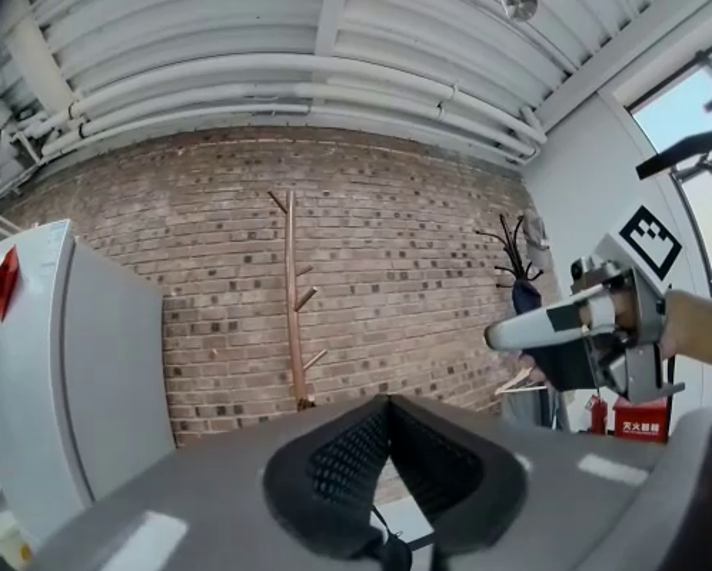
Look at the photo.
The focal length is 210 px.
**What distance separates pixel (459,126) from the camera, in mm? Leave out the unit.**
1185

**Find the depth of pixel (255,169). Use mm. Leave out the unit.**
1073

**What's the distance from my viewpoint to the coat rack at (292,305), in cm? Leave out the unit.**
61.1

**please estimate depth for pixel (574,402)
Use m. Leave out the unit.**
1.073

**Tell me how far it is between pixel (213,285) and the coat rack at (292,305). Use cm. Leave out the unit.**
53.6

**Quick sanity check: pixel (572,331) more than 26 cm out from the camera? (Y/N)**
N.

